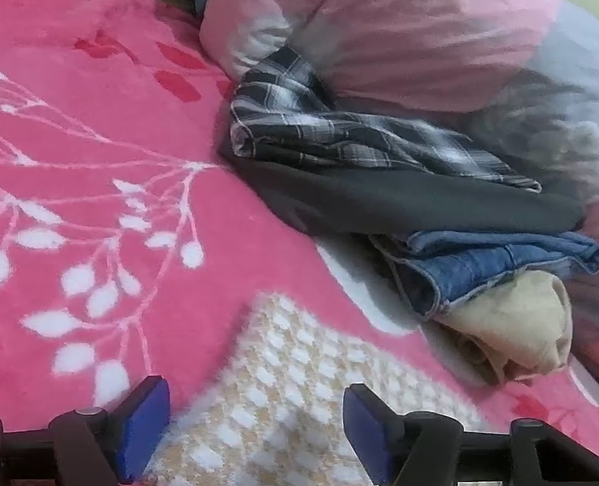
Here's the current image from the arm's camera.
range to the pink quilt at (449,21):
0.411 metres
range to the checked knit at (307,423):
0.177 metres
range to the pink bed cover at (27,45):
0.267 metres
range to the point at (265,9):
0.438 metres
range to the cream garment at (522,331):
0.327 metres
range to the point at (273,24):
0.450 metres
